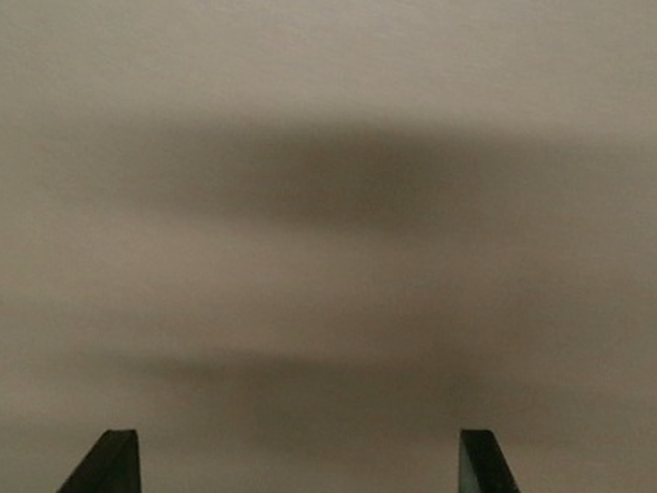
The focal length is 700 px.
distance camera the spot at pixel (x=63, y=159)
21.7 centimeters
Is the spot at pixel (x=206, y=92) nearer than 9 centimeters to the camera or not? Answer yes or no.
No
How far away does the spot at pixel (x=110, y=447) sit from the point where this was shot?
14.8 centimeters
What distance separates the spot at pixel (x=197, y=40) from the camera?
20.5 centimeters
